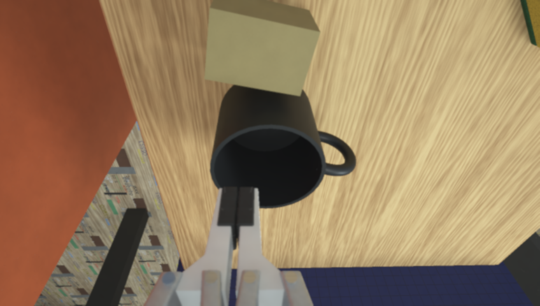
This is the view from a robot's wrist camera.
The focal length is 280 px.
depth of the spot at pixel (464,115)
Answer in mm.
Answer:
280 mm
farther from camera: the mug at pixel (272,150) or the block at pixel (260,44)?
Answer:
the mug
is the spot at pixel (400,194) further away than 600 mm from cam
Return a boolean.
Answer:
false
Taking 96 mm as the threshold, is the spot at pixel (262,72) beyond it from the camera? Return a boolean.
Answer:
true
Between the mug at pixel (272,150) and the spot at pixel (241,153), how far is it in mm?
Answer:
35 mm
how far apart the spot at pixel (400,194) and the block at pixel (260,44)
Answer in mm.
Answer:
273 mm
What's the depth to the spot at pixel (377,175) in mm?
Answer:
332 mm
